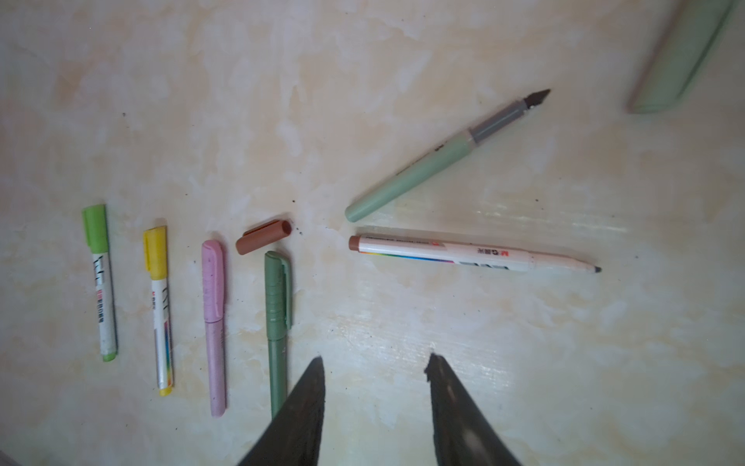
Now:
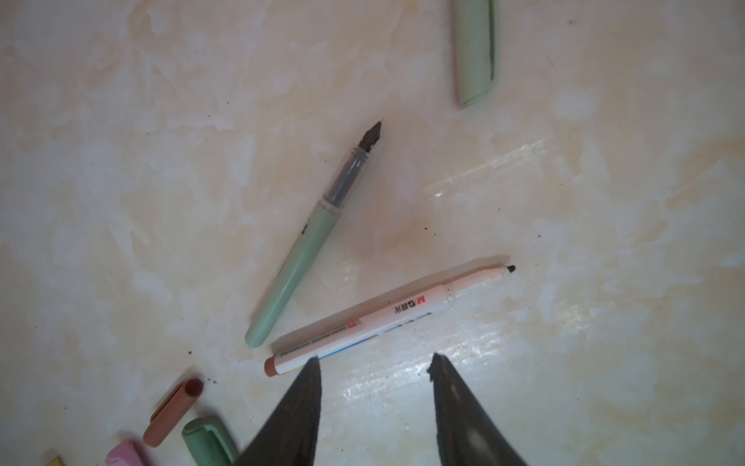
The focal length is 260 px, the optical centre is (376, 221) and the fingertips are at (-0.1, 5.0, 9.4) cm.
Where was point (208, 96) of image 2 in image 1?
[411, 3]
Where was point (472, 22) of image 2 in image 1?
[690, 38]
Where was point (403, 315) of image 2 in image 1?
[483, 257]
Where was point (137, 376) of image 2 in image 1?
[246, 198]
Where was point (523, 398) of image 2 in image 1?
[542, 379]
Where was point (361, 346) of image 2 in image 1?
[433, 264]
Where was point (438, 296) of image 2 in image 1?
[521, 258]
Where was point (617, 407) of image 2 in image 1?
[622, 433]
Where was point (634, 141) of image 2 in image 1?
out of view
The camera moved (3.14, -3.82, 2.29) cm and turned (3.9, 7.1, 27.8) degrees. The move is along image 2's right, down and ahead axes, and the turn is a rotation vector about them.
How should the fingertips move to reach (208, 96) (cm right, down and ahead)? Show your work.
Same point in image 1: (411, 3)
Lens distortion: small, but non-square pixels can throw off triangulation
Depth by eye: about 12.8 cm
Right of the camera: about -8.3 cm
Down from the camera: about -5.8 cm
From the fingertips = (right, down, depth) - fingertips = (-8.3, -5.8, 12.8) - (-0.1, 5.0, 9.4) = (-8.2, -10.8, 3.4) cm
Would the fingertips close on that exact spot? no
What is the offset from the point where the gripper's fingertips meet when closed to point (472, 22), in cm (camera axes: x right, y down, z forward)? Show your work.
Same point in image 1: (690, 38)
Lens distortion: small, but non-square pixels can throw off triangulation
Depth by eye: about 10.3 cm
Right of the camera: about 3.8 cm
Down from the camera: about -7.4 cm
From the fingertips = (right, down, depth) - fingertips = (3.8, -7.4, 10.3) - (-0.1, 5.0, 9.4) = (3.9, -12.4, 0.9) cm
Would the fingertips close on that exact spot? no
